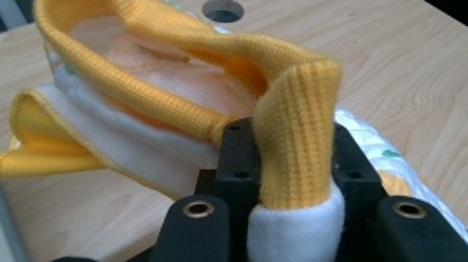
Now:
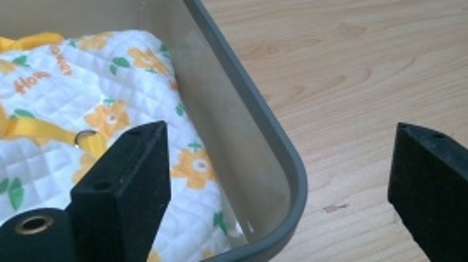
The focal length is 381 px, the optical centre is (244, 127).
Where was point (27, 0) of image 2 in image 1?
out of view
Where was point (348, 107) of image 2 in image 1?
hidden
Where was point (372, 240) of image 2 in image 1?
out of view
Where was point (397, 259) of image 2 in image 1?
out of view
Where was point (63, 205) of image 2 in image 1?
out of view
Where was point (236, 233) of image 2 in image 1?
out of view
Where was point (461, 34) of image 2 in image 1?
[347, 49]
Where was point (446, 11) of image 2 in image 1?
[331, 22]
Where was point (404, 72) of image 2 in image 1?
hidden
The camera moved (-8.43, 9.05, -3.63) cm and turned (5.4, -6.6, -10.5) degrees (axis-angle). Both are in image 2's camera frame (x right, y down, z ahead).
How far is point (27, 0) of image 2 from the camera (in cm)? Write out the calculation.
In image 1: out of view, so can't triangulate
Depth by eye ≈ 28.3 cm
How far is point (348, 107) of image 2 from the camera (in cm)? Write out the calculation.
In image 1: hidden, so can't triangulate
Depth by eye ≈ 33.1 cm
